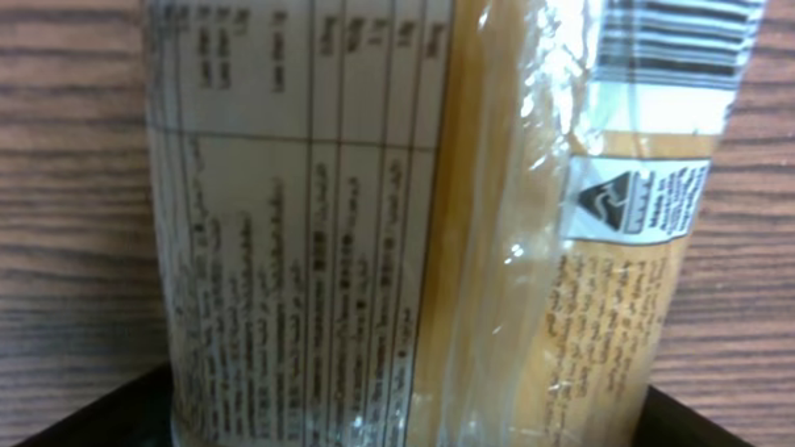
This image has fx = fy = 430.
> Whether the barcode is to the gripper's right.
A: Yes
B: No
A: Yes
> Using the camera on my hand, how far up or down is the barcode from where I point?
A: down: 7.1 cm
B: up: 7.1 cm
B: up: 7.1 cm
